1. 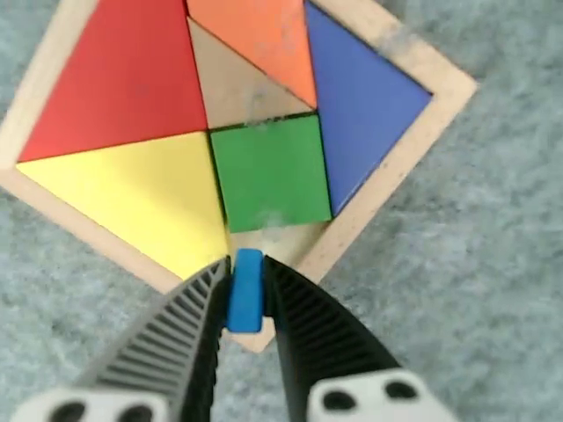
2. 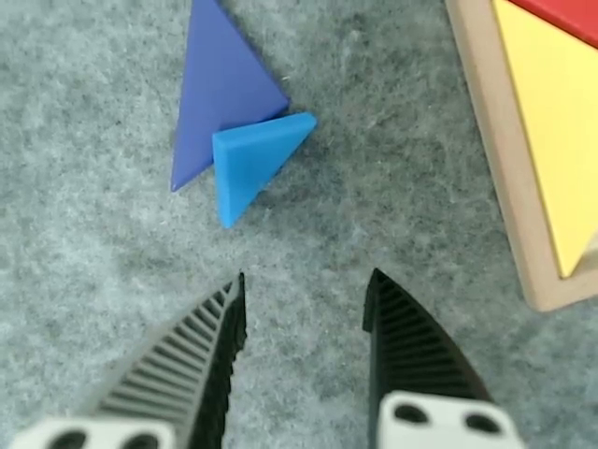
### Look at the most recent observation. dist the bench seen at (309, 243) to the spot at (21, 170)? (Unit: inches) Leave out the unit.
4.1

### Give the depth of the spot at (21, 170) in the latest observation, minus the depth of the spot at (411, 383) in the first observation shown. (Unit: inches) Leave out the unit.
2.9

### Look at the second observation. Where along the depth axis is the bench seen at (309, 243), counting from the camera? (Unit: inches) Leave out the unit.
6.1

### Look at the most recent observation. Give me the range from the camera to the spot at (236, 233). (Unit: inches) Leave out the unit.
6.1

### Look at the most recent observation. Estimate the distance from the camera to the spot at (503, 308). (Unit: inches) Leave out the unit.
6.3

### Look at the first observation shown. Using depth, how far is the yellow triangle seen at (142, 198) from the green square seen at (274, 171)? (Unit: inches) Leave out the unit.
1.9

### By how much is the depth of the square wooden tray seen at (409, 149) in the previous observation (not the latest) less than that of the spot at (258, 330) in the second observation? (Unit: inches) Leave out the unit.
1.2

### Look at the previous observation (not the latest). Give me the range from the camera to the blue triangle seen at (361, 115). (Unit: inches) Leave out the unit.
5.0

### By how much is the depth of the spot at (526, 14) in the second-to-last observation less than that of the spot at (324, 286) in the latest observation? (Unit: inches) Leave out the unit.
1.3

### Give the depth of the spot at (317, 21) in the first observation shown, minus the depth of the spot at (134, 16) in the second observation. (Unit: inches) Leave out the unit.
-0.9

